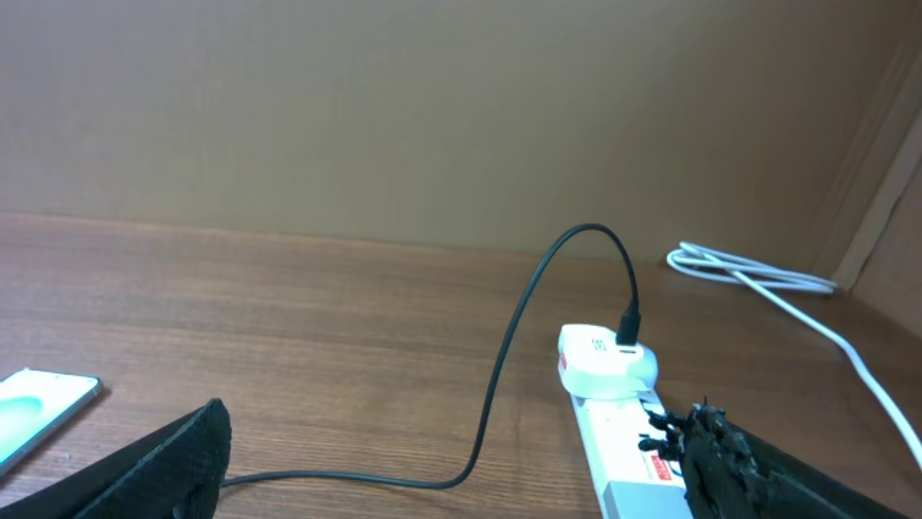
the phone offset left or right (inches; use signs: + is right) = -11.3
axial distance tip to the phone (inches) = 7.0
